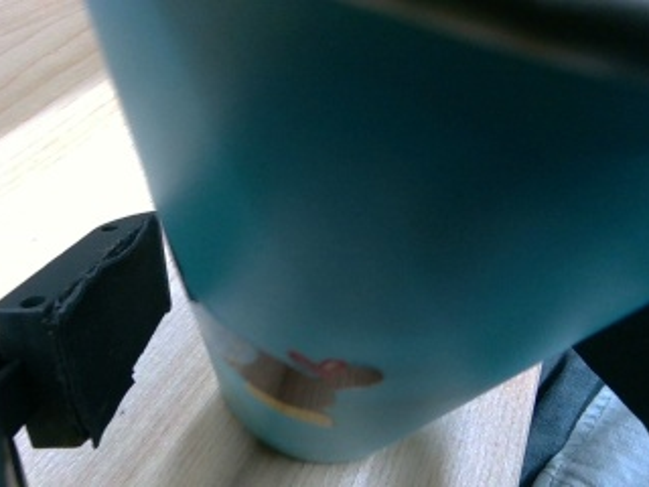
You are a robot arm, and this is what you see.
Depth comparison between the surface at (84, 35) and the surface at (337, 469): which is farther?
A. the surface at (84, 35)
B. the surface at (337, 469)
A.
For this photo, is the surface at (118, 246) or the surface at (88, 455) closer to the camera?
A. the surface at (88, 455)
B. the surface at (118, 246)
B.
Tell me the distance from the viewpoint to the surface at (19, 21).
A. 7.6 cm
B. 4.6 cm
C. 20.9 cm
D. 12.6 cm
C.
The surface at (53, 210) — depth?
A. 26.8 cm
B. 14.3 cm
B.
